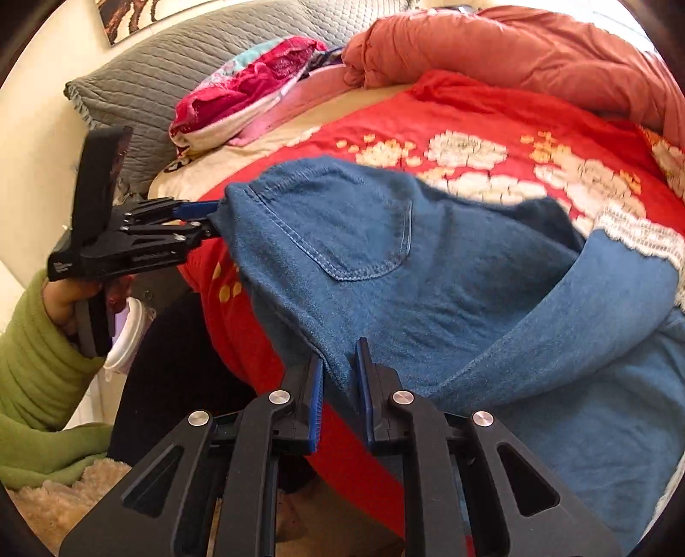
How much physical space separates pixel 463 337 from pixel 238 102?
780mm

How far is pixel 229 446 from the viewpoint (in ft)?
0.20

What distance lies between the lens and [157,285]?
0.74m

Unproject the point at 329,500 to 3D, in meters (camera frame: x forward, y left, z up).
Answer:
(0.411, 0.022, -0.463)

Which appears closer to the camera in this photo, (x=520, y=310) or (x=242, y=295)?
(x=520, y=310)

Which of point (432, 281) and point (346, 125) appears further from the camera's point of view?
point (346, 125)

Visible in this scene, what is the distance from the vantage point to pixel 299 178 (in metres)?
0.19

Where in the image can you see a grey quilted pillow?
(180, 73)

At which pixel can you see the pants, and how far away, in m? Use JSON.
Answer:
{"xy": [385, 265], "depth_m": 0.164}

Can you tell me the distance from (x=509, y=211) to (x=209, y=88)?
74.2cm

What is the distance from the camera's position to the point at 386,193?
0.21 meters

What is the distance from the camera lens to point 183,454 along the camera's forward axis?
4.8cm

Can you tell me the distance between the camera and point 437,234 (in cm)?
17.4

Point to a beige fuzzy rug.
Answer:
(55,492)

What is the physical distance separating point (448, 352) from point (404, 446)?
7.6 centimetres

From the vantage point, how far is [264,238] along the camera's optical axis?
0.472 feet

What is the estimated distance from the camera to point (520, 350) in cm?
9.6

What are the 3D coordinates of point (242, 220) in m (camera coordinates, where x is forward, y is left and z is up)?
(0.149, 0.059, 0.037)

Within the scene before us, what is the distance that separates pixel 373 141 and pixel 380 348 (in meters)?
0.33

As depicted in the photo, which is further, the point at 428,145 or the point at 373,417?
the point at 428,145
